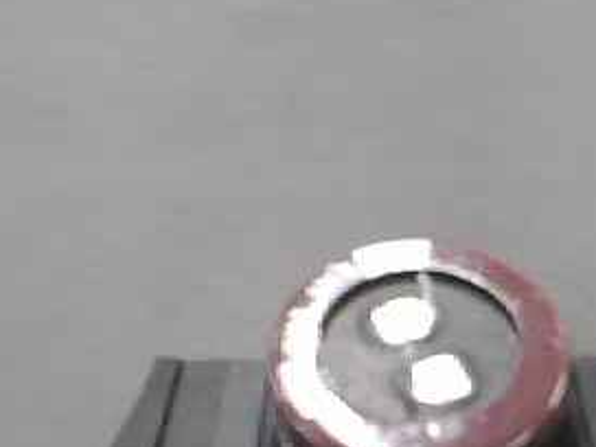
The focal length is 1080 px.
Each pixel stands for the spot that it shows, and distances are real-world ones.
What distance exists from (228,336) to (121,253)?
2.97 inches

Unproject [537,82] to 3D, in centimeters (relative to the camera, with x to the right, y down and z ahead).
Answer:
(13.4, -7.9, 59.2)

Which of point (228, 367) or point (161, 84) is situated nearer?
point (228, 367)

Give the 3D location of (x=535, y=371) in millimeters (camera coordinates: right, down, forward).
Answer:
(23, 14, 105)

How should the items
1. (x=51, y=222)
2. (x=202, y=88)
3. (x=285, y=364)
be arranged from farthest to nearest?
(x=202, y=88) → (x=51, y=222) → (x=285, y=364)

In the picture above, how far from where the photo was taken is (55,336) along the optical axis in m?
0.526

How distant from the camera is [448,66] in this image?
608 millimetres

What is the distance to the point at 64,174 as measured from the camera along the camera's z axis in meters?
0.587

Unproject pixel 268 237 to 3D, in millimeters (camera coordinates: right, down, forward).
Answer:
(-15, 7, 549)

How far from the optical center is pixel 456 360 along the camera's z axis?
0.107 metres

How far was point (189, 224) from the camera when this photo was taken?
55.9 centimetres

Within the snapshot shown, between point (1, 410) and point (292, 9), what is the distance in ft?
0.943

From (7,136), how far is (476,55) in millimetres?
263

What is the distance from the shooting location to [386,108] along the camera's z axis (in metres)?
0.593

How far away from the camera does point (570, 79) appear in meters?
0.591

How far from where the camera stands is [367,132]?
0.584 metres

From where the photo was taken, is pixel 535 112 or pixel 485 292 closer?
pixel 485 292

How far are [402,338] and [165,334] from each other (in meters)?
0.420

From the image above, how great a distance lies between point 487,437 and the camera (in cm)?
10.1

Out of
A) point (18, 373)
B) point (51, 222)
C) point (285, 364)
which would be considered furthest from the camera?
point (51, 222)

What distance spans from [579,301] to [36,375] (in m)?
0.252

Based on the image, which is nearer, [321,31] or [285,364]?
[285,364]

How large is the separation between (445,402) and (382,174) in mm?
463
